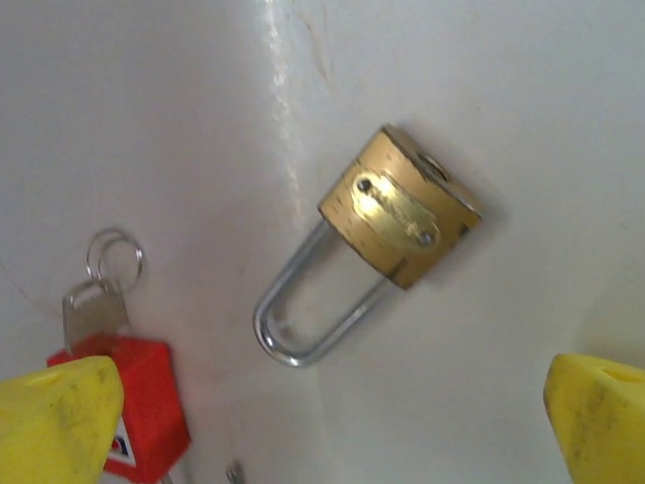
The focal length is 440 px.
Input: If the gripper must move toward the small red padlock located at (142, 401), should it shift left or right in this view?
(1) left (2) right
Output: (1)
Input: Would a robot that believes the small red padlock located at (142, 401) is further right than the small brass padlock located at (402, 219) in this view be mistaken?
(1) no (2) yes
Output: (2)
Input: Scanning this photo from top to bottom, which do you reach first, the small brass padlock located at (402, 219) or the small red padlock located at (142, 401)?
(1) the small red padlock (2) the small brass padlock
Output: (2)
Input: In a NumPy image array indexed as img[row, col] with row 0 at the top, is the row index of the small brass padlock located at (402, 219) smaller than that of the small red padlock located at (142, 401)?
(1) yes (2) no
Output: (1)
